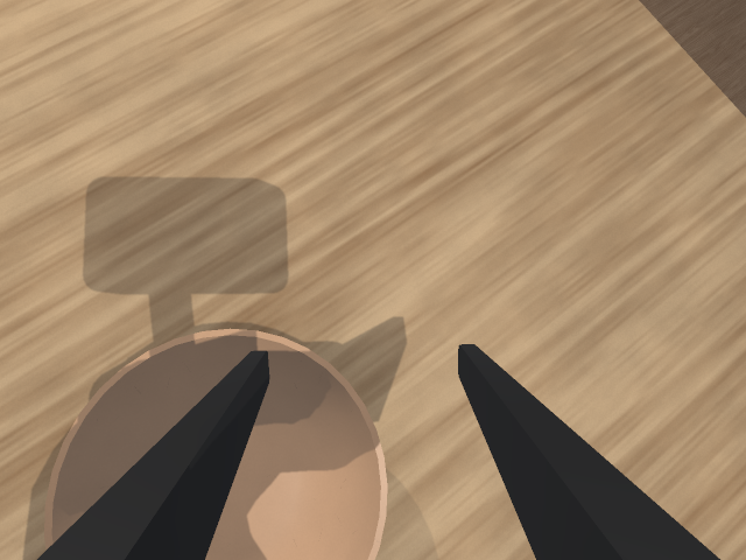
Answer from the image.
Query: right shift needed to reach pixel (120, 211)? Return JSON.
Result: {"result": false}
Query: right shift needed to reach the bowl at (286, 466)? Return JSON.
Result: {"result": false}
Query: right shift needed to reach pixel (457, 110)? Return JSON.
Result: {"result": true}
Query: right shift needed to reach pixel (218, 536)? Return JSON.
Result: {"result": false}
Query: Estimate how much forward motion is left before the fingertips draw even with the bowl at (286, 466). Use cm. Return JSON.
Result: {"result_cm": 4.2}
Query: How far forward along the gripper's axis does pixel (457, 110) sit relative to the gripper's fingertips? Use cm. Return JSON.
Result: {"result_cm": 13.9}
